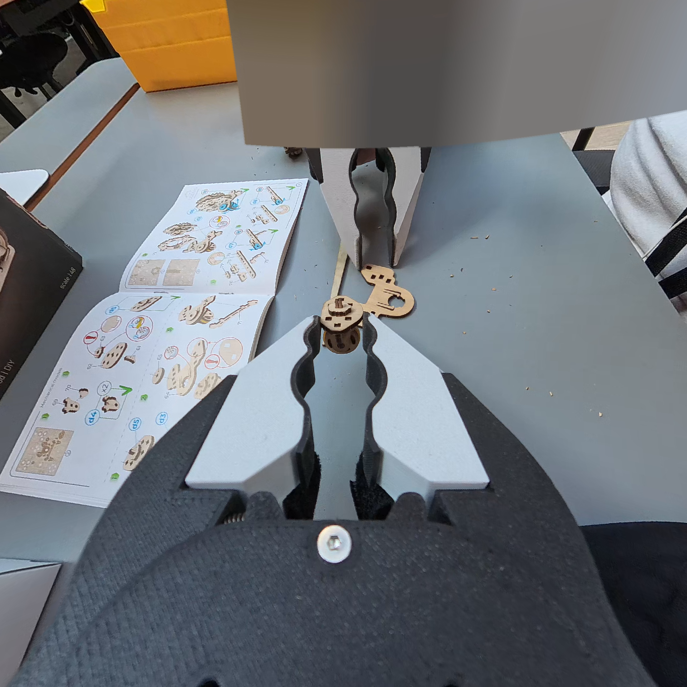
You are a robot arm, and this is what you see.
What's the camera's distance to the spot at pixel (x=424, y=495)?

approx. 6.3 cm

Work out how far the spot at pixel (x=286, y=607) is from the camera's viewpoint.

approx. 4.3 cm

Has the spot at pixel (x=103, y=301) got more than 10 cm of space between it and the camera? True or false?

true

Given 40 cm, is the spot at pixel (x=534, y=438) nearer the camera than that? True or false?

true

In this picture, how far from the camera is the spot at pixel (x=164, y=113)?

approx. 43.1 cm

